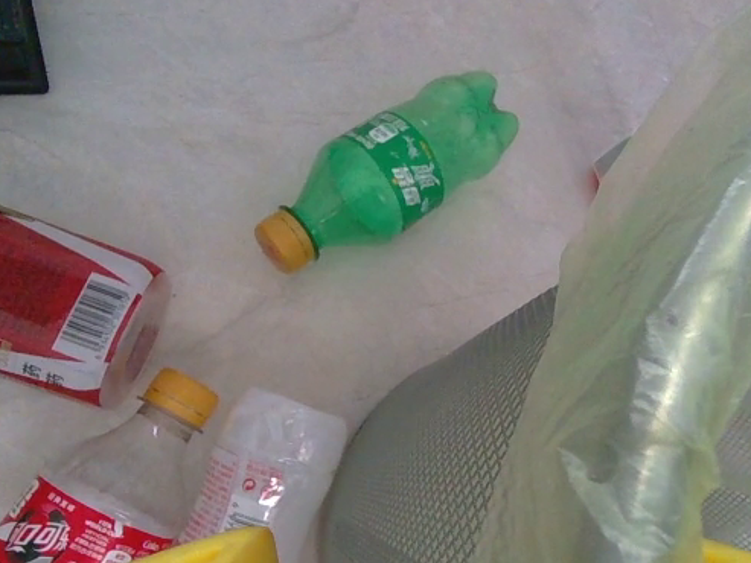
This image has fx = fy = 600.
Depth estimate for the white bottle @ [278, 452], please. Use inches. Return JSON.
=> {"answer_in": 10.2}
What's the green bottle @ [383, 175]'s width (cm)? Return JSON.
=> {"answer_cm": 5.6}
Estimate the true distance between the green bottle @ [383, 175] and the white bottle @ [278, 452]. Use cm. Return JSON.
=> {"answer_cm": 14.3}
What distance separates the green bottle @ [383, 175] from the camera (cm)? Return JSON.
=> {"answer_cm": 30.0}
